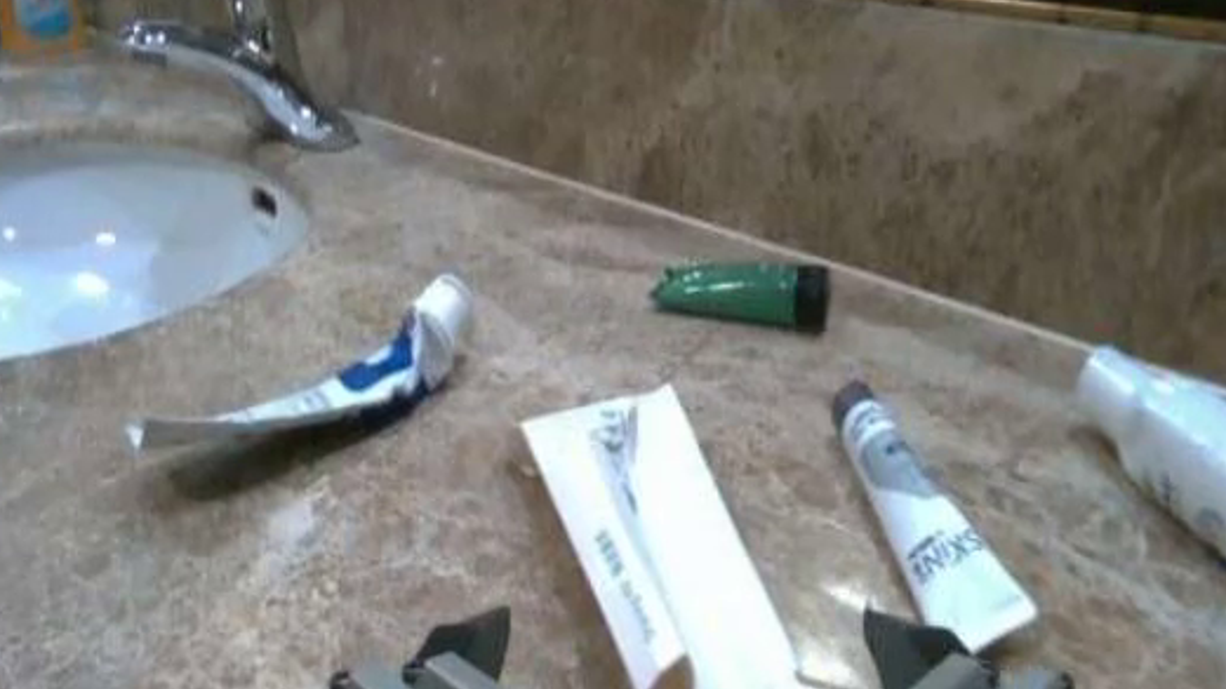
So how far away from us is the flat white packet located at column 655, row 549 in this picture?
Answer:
Looks like 27.3 cm.
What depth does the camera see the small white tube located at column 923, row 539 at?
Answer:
Its depth is about 28.1 cm.
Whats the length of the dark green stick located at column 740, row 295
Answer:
Looks like 9.9 cm.
